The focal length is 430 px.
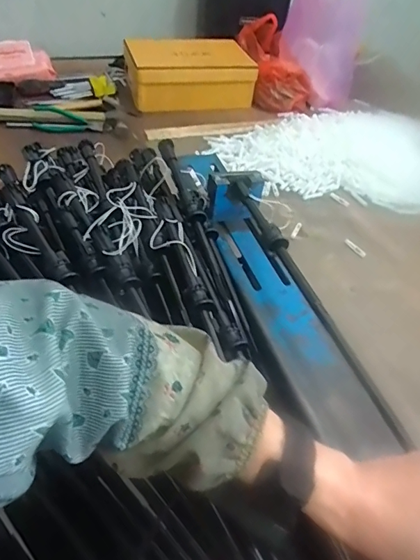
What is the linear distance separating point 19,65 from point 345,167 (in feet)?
2.416

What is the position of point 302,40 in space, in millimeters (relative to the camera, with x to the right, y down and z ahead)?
(225, -581, 1054)

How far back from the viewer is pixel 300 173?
0.853 metres

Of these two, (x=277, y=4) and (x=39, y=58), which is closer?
(x=39, y=58)

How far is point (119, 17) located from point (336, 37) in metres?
0.716

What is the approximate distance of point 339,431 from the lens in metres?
0.386

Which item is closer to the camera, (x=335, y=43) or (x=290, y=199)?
(x=290, y=199)

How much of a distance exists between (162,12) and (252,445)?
1465 millimetres

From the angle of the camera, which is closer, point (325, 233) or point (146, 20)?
point (325, 233)

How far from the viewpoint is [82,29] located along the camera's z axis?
1.364 m

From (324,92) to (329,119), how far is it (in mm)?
189

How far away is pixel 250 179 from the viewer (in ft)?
1.898

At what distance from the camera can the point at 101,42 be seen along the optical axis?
4.742ft

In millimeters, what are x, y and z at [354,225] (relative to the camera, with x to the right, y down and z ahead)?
(259, -98, 780)

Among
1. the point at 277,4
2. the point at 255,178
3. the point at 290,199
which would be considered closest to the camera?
the point at 255,178

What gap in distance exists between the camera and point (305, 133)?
0.901m

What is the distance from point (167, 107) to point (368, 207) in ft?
1.718

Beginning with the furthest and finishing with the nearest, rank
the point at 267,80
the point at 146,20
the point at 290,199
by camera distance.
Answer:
the point at 146,20
the point at 267,80
the point at 290,199

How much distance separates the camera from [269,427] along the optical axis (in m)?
0.277

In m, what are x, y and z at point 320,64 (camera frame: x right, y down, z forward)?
(0.272, -0.528, 1.066)

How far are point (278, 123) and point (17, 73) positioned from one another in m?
0.581

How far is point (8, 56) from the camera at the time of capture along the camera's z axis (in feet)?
3.117

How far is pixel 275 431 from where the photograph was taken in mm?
279
